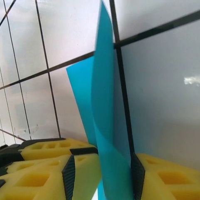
Would the paper at 101,83 be more than 4 centimetres from the camera in this shot?
[A] Yes [B] No
A
Need depth of the spot at 199,38 from the camera.
[A] 1.3 centimetres [B] 2.3 centimetres [C] 7.2 centimetres [D] 4.1 centimetres
C
Can you tell me which is farther away, the spot at 140,70 or the spot at 86,123?
[A] the spot at 86,123 [B] the spot at 140,70
A
Give me the range from the camera to the spot at 164,6.
[A] 8.1 centimetres [B] 4.2 centimetres [C] 2.2 centimetres
A
how far is it the paper at 101,83 to the spot at 74,156
[A] 10.4 centimetres [B] 5.9 centimetres
B
From the camera, how far is the spot at 40,83?
[A] 42.4 centimetres [B] 90.6 centimetres [C] 19.9 centimetres
C
